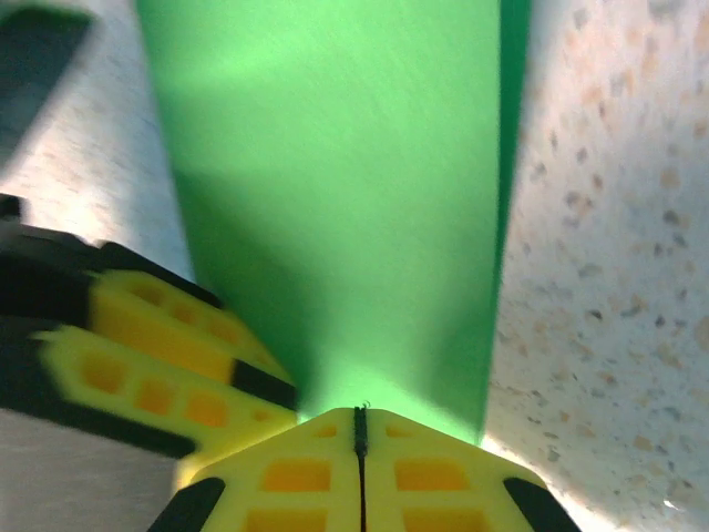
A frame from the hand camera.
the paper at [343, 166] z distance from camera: 10.6 cm
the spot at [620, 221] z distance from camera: 7.5 cm
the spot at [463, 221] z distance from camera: 9.1 cm
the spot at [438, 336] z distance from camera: 9.9 cm
